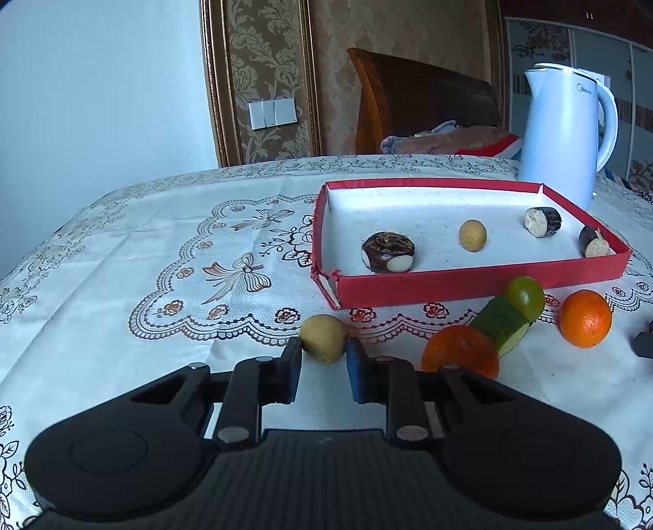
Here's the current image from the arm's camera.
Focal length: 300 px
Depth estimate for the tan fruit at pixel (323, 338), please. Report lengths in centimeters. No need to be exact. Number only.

15

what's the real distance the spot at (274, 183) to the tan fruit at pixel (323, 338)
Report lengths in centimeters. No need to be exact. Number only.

38

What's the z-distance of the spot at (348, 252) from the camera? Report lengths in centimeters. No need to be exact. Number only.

28

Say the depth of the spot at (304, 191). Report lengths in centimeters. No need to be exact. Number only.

44

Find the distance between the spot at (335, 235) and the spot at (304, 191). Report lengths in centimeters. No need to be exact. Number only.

16

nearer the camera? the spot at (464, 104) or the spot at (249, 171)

spot at (249, 171)

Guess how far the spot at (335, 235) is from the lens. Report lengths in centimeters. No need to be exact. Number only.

31

